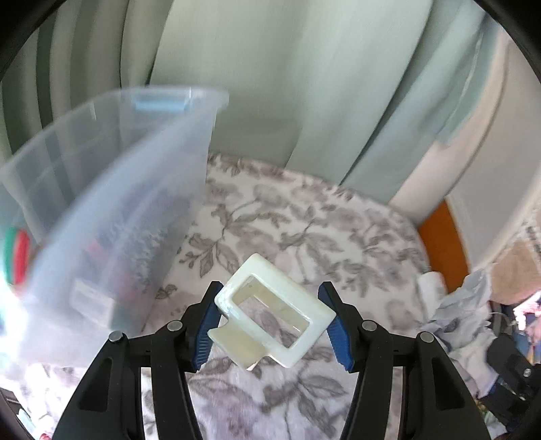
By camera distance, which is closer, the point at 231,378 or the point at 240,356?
the point at 240,356

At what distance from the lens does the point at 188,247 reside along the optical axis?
23.9cm

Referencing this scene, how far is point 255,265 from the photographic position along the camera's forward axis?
0.323ft

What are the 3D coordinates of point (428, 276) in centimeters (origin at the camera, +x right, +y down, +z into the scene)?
(29.2, 8.0, 29.2)

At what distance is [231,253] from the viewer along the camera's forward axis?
24.8 cm

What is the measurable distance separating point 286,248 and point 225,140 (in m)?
0.207

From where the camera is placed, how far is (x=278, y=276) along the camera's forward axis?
0.310 ft

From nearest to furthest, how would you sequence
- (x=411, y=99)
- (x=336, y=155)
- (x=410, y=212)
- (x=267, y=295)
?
(x=267, y=295) < (x=411, y=99) < (x=336, y=155) < (x=410, y=212)

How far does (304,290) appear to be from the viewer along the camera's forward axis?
9.0cm

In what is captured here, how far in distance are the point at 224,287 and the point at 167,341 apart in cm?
3.9

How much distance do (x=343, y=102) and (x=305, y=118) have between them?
65 millimetres

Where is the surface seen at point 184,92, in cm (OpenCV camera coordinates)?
(-9.8, -16.0, 18.3)

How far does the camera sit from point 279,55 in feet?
0.650

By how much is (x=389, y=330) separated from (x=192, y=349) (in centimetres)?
25.1

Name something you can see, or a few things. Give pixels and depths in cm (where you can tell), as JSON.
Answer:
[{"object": "floral blanket", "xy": [304, 217], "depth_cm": 32.0}, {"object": "container", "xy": [112, 217]}]

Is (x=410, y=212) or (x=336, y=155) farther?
(x=410, y=212)

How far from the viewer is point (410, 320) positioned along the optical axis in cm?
22.9

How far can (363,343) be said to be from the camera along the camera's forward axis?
0.069 metres
